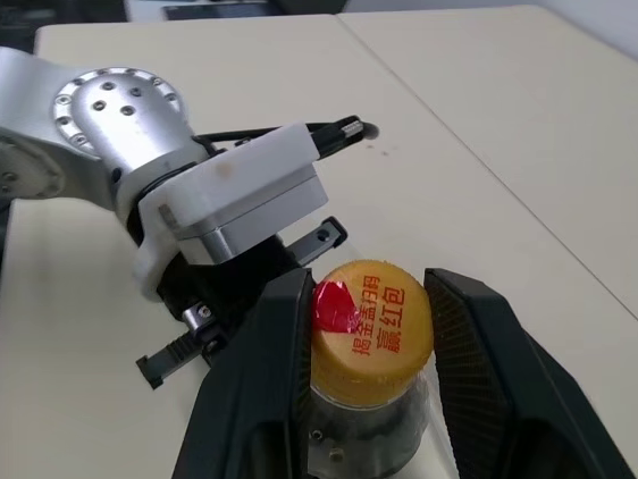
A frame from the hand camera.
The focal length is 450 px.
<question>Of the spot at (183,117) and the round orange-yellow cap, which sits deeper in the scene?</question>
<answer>The spot at (183,117)</answer>
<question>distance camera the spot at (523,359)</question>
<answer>2.6 inches</answer>
